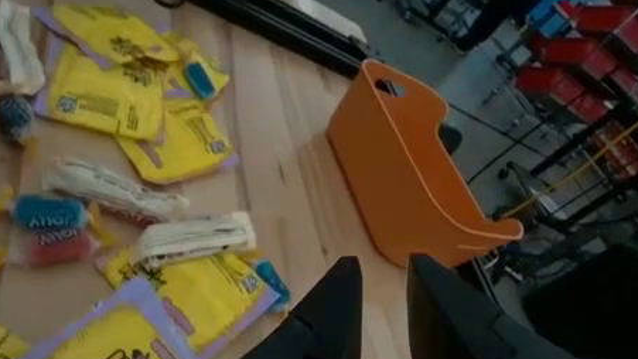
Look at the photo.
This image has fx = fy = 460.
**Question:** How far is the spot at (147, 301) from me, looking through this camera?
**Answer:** The spot at (147, 301) lies at roughly 23 centimeters from the camera.

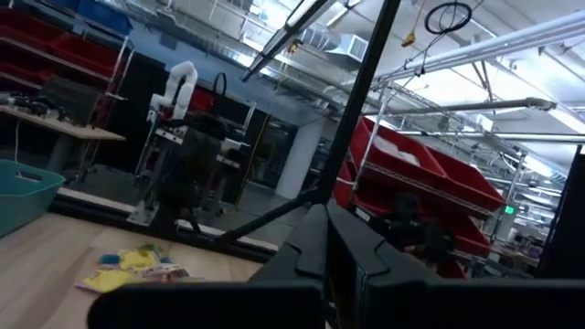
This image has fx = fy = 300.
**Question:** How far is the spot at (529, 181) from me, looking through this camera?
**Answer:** The spot at (529, 181) lies at roughly 417 centimeters from the camera.

